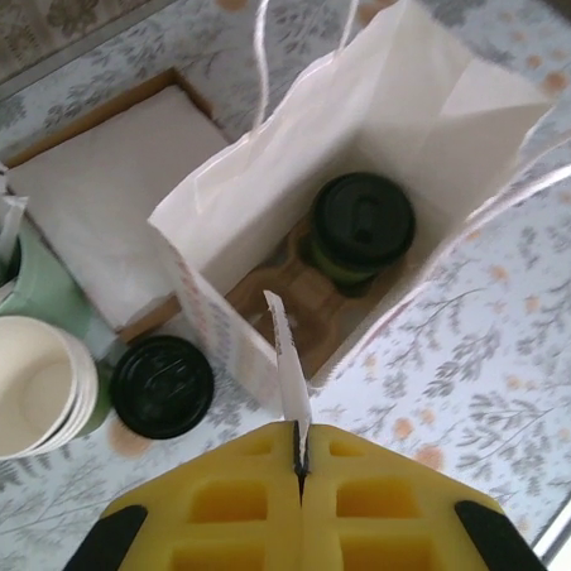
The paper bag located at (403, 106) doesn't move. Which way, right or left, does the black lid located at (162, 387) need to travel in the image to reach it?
right

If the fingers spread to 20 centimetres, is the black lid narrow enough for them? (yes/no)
yes

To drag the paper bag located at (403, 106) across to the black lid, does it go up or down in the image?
down

